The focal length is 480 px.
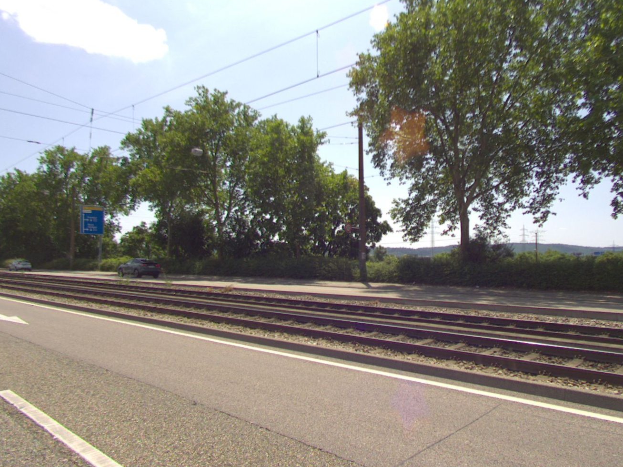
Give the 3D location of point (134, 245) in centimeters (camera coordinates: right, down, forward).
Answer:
(-2487, 167, 6972)

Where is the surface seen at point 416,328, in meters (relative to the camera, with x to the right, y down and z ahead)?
(2.24, 1.96, 9.89)

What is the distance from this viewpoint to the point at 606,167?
2211 cm

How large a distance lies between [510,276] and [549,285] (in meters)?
2.33

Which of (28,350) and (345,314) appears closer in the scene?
(28,350)

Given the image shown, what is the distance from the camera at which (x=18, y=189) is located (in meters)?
64.0

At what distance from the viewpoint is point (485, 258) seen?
27192 millimetres

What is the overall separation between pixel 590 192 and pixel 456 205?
8.02 metres

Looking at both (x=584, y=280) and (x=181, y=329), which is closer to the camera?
(x=181, y=329)

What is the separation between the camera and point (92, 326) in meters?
10.7

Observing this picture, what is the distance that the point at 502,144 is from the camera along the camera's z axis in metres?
24.5

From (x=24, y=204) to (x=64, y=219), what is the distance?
5031 millimetres

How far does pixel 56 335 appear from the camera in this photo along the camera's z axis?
9606 mm

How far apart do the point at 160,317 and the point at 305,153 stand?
2647 cm

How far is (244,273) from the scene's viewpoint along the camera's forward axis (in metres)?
40.2

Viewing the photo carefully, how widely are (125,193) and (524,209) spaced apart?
130 feet

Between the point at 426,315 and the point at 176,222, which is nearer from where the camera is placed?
the point at 426,315

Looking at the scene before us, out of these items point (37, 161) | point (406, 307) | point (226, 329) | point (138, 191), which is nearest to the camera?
point (226, 329)

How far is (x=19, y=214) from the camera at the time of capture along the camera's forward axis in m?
64.8

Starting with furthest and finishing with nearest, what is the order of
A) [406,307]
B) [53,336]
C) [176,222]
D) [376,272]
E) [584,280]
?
[176,222]
[376,272]
[584,280]
[406,307]
[53,336]

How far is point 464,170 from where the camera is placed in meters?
29.6

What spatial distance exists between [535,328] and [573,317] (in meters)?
1.42

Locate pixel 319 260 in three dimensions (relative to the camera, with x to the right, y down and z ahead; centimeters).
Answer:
(70, 203, 3618)
